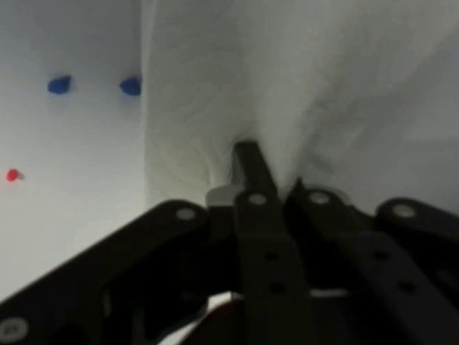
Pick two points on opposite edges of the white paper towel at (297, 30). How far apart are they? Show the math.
Physical span: about 9.8 cm
Edges: (142, 30), (450, 30)
Span in the image = 450 - 142 = 308 px
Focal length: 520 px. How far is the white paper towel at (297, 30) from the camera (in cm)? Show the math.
Distance from the camera = focal length * physical span / span in the image = 520 * 9.8 / 308 = 16.5 cm
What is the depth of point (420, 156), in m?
0.182
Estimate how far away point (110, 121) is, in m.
0.171
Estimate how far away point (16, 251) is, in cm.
18.5
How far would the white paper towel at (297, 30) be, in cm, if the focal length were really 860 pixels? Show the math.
Distance from the camera = focal length * physical span / span in the image = 860 * 9.8 / 308 = 27.4 cm
